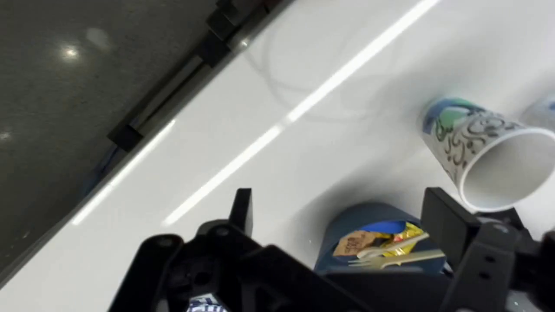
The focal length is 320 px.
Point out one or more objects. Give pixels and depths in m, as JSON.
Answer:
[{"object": "bowl", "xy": [368, 211], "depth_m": 0.403}]

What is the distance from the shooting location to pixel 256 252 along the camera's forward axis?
9.6 centimetres

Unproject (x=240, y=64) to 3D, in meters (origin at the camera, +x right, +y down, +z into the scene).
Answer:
(-0.037, -0.090, 0.308)

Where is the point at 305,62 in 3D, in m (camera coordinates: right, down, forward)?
(0.026, -0.094, 0.313)

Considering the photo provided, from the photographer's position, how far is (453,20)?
302 millimetres

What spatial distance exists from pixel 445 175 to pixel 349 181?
0.13m

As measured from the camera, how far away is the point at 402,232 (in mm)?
427

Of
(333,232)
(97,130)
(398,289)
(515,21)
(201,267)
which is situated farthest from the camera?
(97,130)

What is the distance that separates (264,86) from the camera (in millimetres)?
322

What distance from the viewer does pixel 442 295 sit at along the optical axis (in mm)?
85

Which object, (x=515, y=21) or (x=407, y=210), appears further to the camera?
(x=407, y=210)

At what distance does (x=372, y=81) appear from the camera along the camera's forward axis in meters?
0.33

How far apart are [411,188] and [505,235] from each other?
31.9 centimetres

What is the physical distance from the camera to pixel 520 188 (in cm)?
29.8

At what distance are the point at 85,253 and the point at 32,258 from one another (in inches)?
2.76

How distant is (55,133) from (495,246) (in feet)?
4.71

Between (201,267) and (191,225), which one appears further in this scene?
(191,225)

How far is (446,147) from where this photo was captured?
30.6cm
